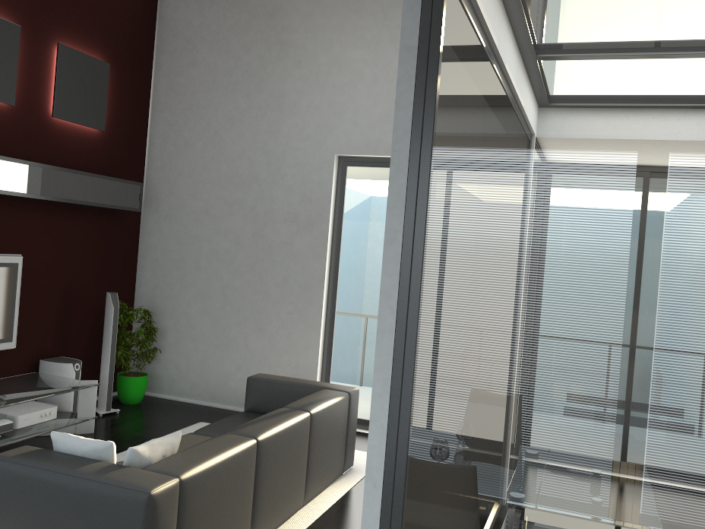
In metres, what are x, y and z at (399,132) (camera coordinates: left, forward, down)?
(-0.12, 1.77, -0.35)

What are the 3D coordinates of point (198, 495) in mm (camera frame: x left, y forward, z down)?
(736, 3254, 1104)

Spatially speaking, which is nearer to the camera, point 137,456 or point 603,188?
point 603,188

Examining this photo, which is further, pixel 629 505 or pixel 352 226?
pixel 352 226

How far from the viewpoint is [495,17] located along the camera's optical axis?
5.54ft

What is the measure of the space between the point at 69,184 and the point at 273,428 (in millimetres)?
3332

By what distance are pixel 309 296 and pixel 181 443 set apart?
2.55 metres

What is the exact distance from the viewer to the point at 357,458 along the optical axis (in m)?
5.71

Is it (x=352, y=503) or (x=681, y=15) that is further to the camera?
(x=352, y=503)

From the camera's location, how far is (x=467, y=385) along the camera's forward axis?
171cm

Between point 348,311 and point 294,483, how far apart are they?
8.61ft

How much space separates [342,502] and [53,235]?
146 inches

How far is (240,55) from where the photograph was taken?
7.09 metres

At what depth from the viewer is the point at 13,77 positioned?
5684mm

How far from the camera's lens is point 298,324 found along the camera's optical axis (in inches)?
269

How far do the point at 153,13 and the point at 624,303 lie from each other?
23.2 feet

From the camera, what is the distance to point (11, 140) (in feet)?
19.0

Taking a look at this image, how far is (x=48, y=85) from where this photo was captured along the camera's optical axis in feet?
20.0

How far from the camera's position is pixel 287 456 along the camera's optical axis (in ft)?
13.8

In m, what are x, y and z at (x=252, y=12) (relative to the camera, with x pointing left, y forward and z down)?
(1.05, 7.05, -2.64)

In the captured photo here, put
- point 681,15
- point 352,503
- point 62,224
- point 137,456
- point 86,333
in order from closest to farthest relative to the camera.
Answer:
1. point 681,15
2. point 137,456
3. point 352,503
4. point 62,224
5. point 86,333

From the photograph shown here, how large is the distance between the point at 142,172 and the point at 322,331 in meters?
2.71

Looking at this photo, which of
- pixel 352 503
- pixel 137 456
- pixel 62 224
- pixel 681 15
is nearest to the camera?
pixel 681 15
